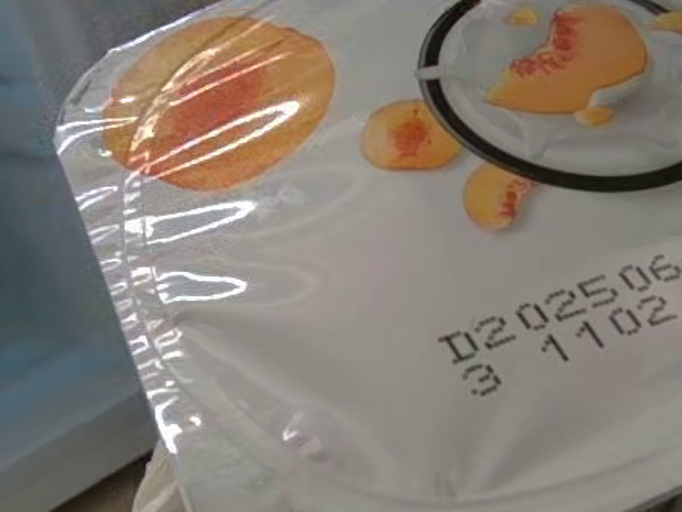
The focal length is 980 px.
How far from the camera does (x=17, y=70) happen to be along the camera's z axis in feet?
1.410

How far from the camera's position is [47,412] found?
49.6 cm

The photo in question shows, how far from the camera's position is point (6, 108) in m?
0.461

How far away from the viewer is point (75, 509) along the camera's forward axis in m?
0.505

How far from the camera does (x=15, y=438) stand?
0.484 meters

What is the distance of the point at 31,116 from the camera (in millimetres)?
443
